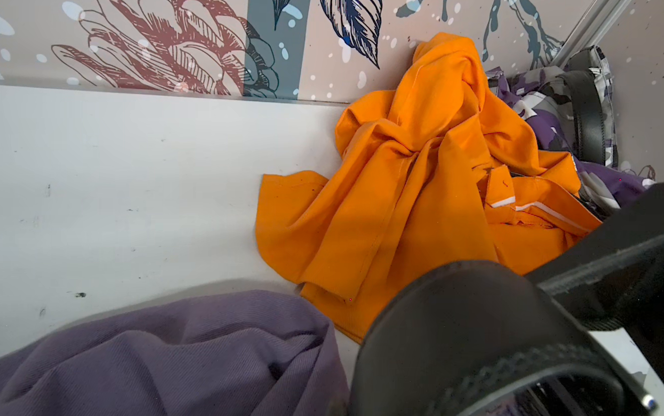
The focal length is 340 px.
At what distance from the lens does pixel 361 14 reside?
52.4 cm

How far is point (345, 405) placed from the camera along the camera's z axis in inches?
3.45

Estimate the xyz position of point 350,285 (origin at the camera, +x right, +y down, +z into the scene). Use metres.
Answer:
(0.019, 0.069, 0.317)

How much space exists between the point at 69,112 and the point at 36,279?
200 millimetres

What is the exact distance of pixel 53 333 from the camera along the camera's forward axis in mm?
234

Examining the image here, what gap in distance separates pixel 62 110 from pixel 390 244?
38.1cm

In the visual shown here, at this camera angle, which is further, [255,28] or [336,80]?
[336,80]

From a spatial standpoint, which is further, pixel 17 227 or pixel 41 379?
pixel 17 227

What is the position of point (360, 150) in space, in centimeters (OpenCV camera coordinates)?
(3.4, -6.1, 39.0)

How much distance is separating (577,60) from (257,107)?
0.564 m

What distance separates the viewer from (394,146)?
42.9cm

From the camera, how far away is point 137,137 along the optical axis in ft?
1.306

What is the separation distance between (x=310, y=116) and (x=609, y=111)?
0.472 meters

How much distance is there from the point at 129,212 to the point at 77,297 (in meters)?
0.086

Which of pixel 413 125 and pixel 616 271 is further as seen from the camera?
pixel 413 125

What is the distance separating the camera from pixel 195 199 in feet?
1.197

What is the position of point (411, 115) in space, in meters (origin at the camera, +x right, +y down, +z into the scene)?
(0.117, -0.126, 0.495)

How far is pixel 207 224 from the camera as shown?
350 mm

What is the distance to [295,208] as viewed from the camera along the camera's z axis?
37.9cm

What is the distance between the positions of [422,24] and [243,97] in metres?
0.316

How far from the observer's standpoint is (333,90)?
1.946 ft

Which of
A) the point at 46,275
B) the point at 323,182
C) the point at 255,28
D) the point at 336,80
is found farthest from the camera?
the point at 336,80

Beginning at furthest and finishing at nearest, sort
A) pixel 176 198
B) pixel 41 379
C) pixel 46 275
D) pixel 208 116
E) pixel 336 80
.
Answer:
pixel 336 80 → pixel 208 116 → pixel 176 198 → pixel 46 275 → pixel 41 379
